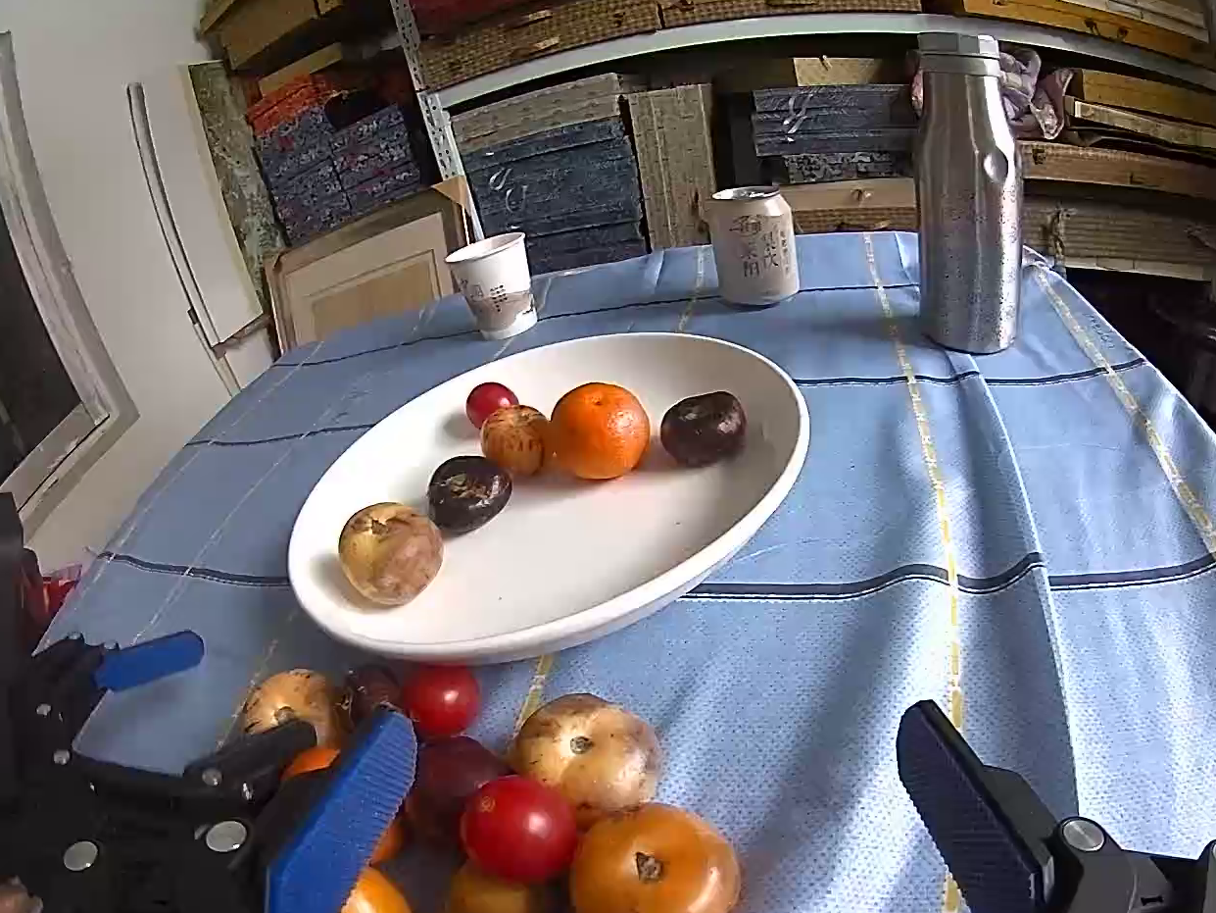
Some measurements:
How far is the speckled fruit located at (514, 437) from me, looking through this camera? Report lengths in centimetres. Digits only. 29.4
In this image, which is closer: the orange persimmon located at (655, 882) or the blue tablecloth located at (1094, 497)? orange persimmon
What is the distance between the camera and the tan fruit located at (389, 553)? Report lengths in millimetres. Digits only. 227
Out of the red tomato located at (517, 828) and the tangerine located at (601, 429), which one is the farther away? tangerine
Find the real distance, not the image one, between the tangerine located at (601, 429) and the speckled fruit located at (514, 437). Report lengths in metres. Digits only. 0.053
